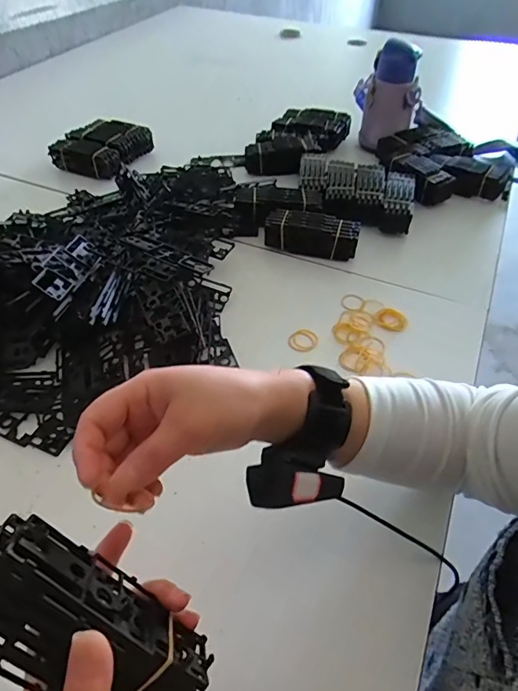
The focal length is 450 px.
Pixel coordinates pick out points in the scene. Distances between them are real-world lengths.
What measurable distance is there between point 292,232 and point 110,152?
14.99 inches

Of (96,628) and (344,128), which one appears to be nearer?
(96,628)

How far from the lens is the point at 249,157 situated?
793 millimetres

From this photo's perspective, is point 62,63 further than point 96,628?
Yes

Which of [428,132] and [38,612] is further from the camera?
[428,132]

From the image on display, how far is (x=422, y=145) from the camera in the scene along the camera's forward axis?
805 mm

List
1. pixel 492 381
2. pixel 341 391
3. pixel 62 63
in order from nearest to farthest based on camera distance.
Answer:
pixel 341 391 → pixel 62 63 → pixel 492 381

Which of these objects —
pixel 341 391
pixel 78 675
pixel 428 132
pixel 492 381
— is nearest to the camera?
pixel 78 675

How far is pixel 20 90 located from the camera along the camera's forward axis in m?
1.31

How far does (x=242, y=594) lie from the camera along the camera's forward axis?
0.38 meters

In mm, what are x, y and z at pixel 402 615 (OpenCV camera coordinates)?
(118, 222, 367)

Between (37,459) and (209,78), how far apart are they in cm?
117.3

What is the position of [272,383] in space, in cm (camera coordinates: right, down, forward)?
(0.9, 2.4, 27.8)

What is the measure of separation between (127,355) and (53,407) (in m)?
0.09

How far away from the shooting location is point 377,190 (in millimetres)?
678

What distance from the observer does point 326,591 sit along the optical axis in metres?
0.38

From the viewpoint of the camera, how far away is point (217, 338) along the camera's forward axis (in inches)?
20.63

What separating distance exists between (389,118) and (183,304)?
0.66 m

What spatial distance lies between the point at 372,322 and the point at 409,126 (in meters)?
0.56

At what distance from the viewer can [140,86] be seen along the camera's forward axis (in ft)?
4.19

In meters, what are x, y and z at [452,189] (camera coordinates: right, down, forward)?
(0.316, -0.255, 0.729)

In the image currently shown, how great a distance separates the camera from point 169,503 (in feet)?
1.30

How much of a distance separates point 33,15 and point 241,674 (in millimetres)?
1537
